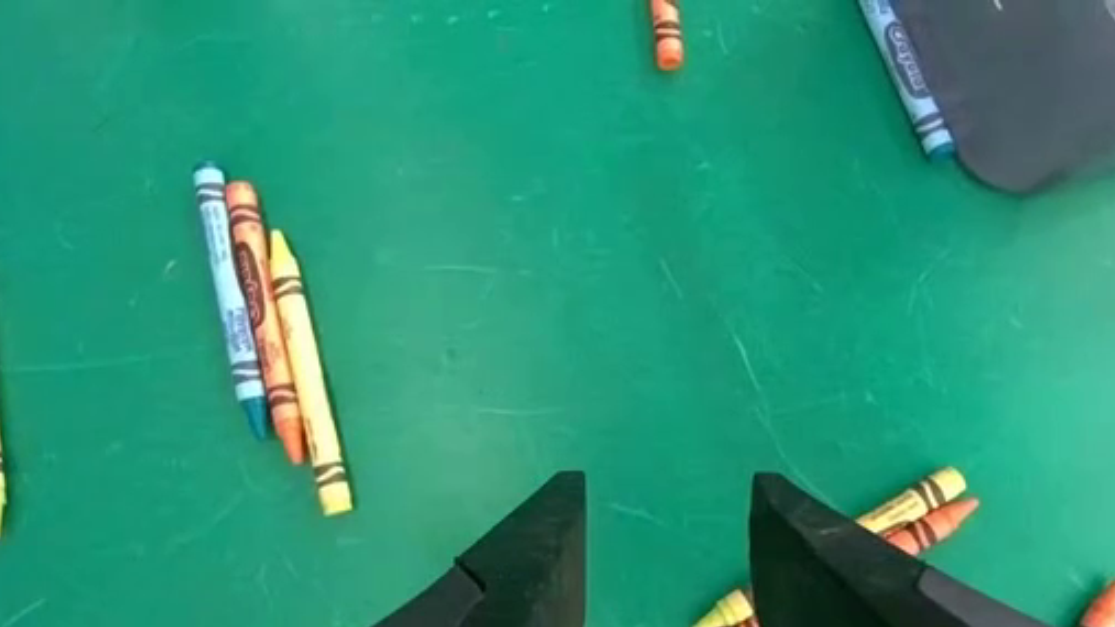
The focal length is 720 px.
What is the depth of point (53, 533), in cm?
21.7
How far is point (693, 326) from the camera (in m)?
0.229
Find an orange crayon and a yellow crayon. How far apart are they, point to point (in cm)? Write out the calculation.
Orange crayon: pixel (245, 205), depth: about 22.7 cm
Yellow crayon: pixel (322, 438), depth: about 21.5 cm
Gap across the image: about 7.9 cm
Depth gap = 22.7 - 21.5 = 1.2 cm
Distance = sqrt(gap across the image^2 + depth gap^2) = sqrt(7.9^2 + 1.2^2) = 8.0 cm
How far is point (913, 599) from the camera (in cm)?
6.8
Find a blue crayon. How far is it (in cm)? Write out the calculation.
Location: (210, 179)
Opposite edges: (205, 163), (257, 435)
Size in the image = sqrt((257 - 205)^2 + (435 - 163)^2) = 277 px
True size: about 9.0 cm
Depth = focal length * true size / size in the image = 720 * 9.0 / 277 = 23.4 cm
